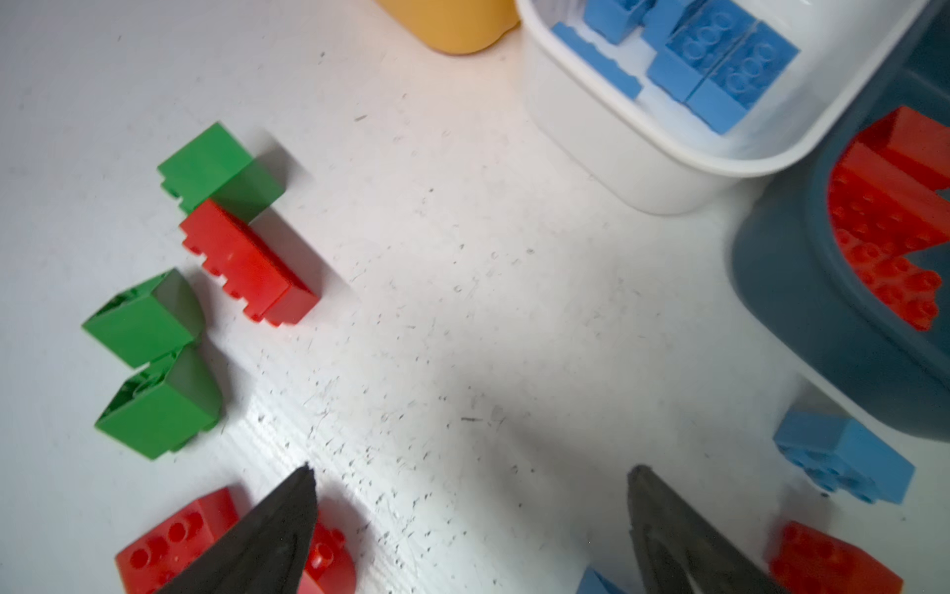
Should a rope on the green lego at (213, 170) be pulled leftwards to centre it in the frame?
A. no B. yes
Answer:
A
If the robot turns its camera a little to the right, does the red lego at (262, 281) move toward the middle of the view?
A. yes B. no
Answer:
B
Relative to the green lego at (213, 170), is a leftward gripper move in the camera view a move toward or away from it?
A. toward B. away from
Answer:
A
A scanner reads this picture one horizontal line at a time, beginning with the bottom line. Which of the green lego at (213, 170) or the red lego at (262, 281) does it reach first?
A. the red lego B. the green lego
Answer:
A
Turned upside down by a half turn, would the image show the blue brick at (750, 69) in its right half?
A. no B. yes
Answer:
A
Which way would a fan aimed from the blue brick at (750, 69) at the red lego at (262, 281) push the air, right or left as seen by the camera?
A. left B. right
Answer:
A
